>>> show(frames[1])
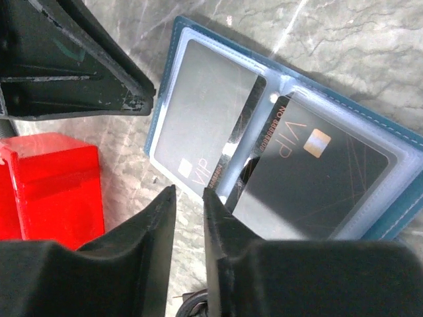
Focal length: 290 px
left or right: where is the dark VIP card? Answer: right
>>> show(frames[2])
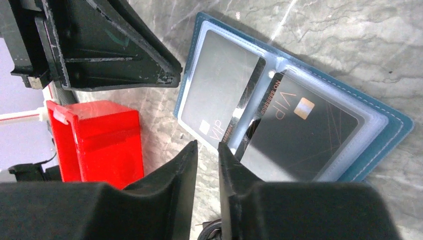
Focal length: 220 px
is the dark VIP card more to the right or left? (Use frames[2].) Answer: right
